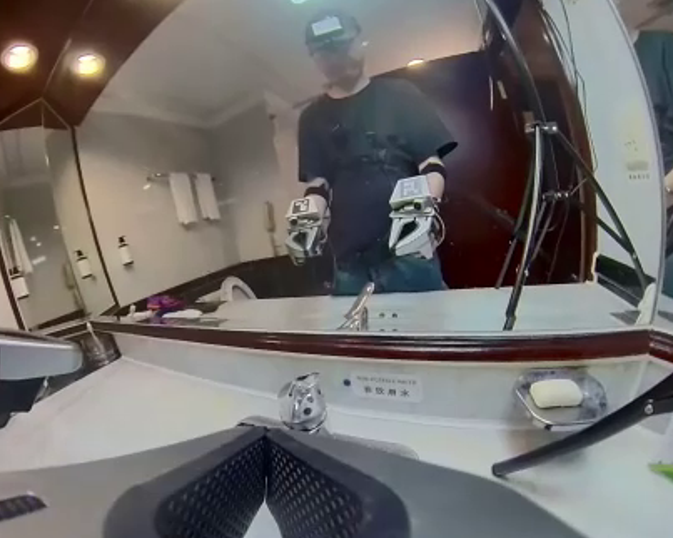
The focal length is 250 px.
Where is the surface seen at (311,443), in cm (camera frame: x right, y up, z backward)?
(-0.7, -6.8, -8.5)

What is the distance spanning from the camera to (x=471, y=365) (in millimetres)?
294

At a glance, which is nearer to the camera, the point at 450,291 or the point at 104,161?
the point at 450,291

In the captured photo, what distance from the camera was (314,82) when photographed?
5.880 ft

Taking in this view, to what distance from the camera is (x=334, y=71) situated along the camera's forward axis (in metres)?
0.773

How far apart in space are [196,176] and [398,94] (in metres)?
1.489

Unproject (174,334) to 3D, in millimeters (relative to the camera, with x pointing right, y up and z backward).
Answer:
(-354, -144, -469)

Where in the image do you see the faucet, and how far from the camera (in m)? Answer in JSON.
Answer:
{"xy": [303, 403], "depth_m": 0.252}

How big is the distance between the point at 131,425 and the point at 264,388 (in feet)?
0.922

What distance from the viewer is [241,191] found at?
75.44 inches

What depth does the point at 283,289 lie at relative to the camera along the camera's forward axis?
2.042 meters

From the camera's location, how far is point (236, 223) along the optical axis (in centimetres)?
198.3

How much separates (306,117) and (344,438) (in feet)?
3.242

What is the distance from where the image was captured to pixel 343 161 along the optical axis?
84.1 centimetres

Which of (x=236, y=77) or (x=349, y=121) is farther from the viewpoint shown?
(x=236, y=77)

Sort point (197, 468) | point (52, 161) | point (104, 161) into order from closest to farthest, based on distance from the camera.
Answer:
point (197, 468) < point (52, 161) < point (104, 161)

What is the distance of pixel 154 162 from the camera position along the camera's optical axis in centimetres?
136.4

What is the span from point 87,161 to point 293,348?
1.598 metres
